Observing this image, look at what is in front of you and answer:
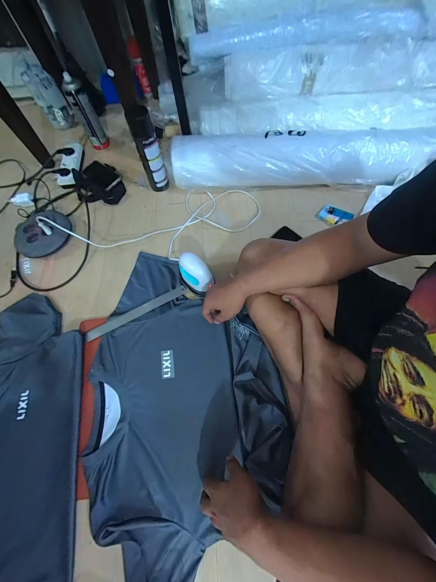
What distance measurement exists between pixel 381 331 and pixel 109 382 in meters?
0.580

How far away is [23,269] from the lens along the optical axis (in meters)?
0.688

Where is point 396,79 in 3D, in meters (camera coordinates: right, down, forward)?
(0.529, -0.628, 0.681)

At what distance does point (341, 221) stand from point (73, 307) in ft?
2.717

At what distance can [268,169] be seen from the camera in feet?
2.309

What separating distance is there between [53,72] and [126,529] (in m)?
1.566

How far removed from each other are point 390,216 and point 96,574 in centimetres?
79.6

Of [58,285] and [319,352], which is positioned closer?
[319,352]

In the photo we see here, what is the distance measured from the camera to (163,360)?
56.6 centimetres

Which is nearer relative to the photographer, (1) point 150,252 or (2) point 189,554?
(2) point 189,554

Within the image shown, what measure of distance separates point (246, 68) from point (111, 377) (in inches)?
37.27

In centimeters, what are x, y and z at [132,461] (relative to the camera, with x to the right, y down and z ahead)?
(-17.9, 35.6, 48.0)

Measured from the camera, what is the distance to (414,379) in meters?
0.285

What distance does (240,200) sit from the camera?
77.7cm

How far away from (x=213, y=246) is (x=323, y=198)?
411mm

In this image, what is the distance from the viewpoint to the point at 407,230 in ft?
1.085

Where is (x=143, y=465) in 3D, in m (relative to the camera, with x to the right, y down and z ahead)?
(-0.155, 0.364, 0.480)

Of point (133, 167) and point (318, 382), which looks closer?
point (318, 382)

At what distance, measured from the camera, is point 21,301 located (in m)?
0.637

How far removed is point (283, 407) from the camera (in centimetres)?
51.4

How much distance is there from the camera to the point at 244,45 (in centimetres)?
68.6
